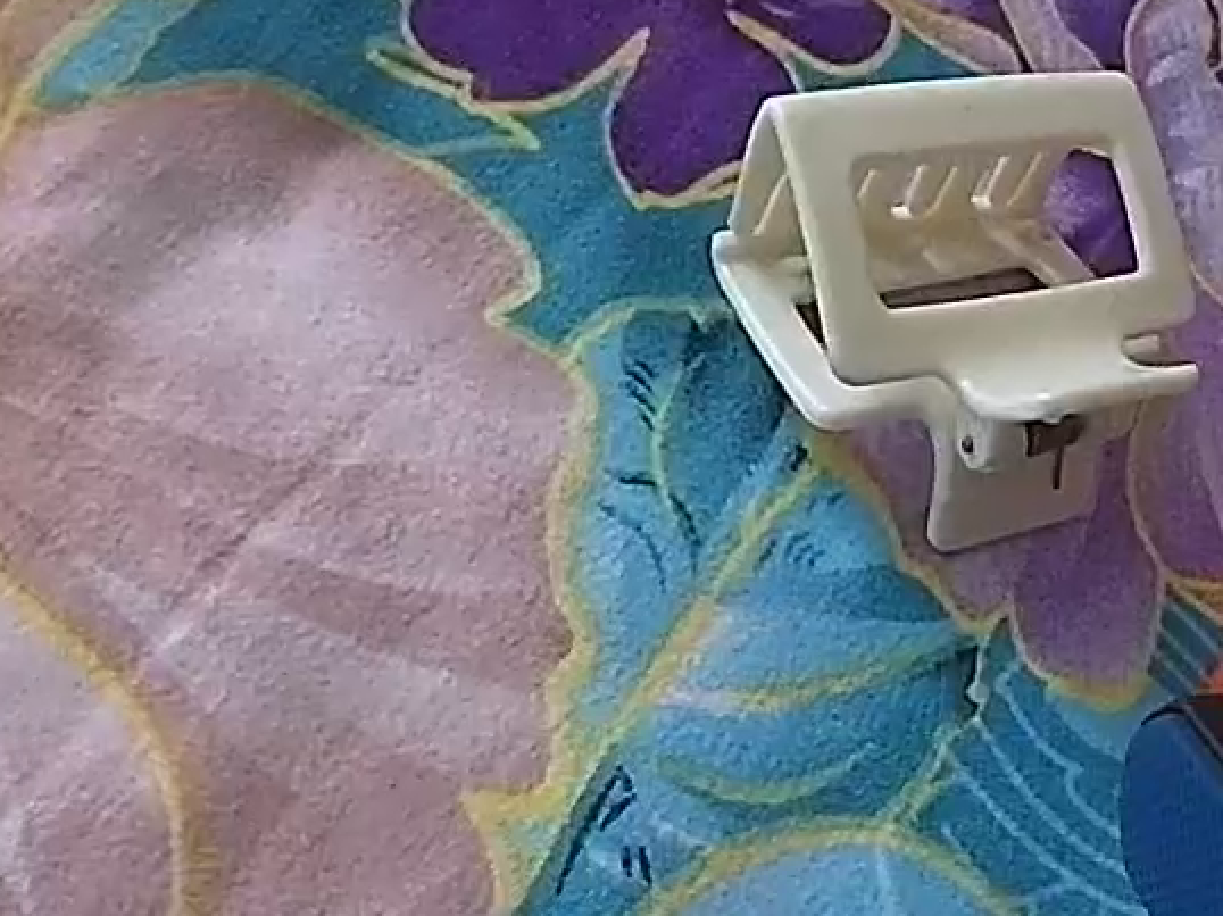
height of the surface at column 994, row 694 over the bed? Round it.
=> Roughly 0.00 m.
